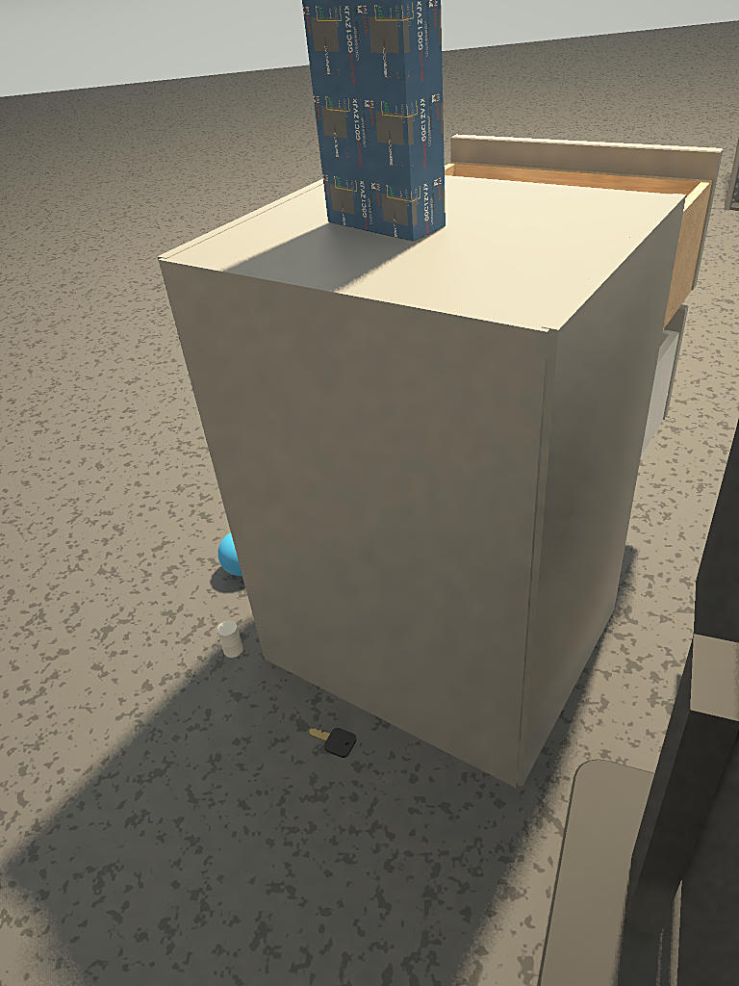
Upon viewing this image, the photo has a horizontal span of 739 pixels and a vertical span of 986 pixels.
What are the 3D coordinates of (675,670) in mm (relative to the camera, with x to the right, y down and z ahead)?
(311, 181, 743)

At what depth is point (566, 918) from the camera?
56.0 centimetres

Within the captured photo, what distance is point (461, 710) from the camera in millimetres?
636

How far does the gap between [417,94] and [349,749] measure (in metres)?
0.554

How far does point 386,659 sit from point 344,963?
0.235m

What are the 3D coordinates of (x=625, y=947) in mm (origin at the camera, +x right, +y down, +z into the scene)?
(190, 338, 541)

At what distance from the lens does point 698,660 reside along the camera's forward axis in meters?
0.413

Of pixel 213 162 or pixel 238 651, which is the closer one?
pixel 238 651

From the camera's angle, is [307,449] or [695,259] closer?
[307,449]

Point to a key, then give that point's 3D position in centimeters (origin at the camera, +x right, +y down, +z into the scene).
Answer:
(336, 740), at (-3.2, 24.1, 70.8)

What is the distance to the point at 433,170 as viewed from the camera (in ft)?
1.637

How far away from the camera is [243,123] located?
10.339ft

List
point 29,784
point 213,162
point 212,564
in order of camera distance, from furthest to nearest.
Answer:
point 213,162
point 212,564
point 29,784

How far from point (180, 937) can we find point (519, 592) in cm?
39.0

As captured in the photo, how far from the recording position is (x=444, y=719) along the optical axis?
66.1 centimetres

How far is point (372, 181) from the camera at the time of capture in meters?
0.509

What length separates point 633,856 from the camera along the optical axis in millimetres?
574

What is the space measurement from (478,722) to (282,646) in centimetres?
22.8
